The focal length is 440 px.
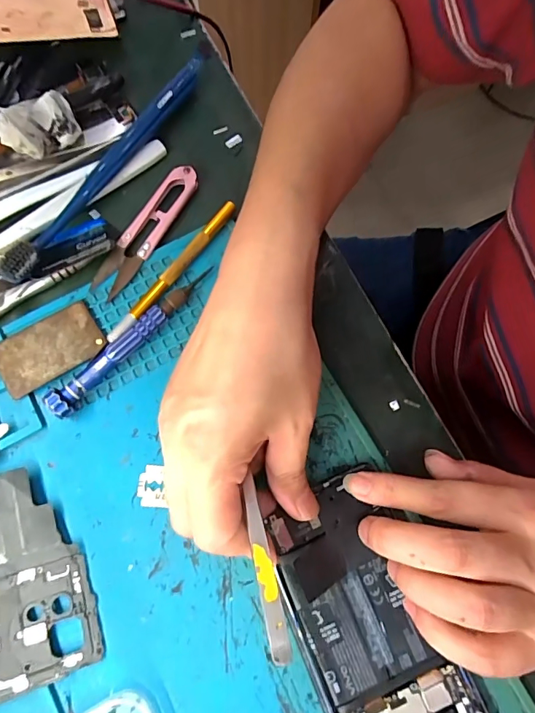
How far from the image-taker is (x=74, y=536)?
239 mm

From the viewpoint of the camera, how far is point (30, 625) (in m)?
0.223

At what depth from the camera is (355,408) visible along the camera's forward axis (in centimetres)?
26.0

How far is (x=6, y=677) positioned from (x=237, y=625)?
0.377 feet

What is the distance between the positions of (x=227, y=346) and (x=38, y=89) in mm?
270

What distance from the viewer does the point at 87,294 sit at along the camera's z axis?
0.272 m

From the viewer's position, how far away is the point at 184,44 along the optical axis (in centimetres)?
32.3

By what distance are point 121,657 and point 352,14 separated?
385 millimetres

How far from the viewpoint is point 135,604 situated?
9.09 inches

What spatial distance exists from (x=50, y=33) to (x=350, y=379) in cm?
31.2

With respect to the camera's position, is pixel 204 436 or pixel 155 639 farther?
pixel 155 639

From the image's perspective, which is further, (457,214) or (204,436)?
(457,214)

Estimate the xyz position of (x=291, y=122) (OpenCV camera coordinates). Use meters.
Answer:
(0.013, -0.126, 0.235)

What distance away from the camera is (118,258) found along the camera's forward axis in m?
0.276

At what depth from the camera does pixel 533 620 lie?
191mm

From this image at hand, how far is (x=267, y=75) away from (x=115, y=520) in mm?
967

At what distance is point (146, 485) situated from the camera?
246mm

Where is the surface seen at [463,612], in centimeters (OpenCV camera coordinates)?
(8.4, 10.9, 18.6)

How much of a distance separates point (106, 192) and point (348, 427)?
0.711ft

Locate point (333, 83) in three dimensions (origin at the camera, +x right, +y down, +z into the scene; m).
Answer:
(0.038, -0.156, 0.249)

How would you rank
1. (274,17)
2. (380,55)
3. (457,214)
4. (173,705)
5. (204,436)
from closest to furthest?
1. (204,436)
2. (173,705)
3. (380,55)
4. (274,17)
5. (457,214)

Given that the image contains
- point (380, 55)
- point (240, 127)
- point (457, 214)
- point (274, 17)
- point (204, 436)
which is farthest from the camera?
point (457, 214)

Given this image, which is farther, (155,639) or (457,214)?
(457,214)
